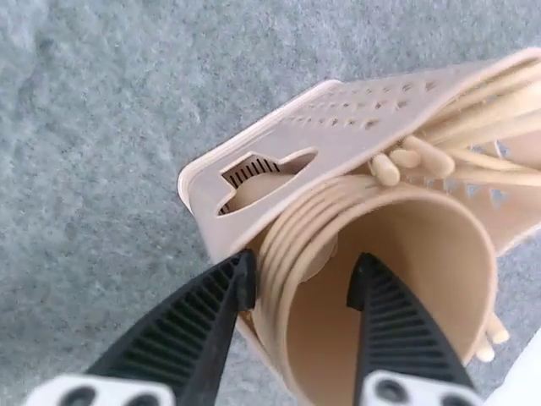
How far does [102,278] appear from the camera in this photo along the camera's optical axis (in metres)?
0.260

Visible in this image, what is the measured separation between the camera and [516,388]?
40.2 cm

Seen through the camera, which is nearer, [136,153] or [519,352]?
[136,153]

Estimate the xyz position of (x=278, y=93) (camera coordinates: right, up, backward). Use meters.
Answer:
(0.009, 0.074, -0.269)

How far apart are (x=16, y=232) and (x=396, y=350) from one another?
0.236m

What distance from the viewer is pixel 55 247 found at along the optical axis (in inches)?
9.69

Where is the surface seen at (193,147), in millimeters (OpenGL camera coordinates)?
(-48, 34, -257)

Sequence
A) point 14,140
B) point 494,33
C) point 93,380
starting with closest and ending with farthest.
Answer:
point 93,380 → point 14,140 → point 494,33

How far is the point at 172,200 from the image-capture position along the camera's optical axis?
0.860ft

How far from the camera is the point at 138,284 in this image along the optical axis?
268mm

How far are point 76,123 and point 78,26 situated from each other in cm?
5.5

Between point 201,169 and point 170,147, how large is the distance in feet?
0.082

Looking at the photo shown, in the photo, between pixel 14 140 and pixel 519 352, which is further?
pixel 519 352

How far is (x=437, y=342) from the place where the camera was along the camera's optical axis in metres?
0.091

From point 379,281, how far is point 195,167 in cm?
17.3

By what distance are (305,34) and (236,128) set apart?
0.265ft

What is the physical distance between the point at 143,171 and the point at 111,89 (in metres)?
0.053

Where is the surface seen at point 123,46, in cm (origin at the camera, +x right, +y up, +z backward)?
(-8.5, 9.1, -23.1)

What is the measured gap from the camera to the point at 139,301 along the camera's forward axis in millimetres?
272

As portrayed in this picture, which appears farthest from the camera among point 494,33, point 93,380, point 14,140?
point 494,33

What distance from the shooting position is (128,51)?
233 mm

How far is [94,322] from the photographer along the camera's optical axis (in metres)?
0.265
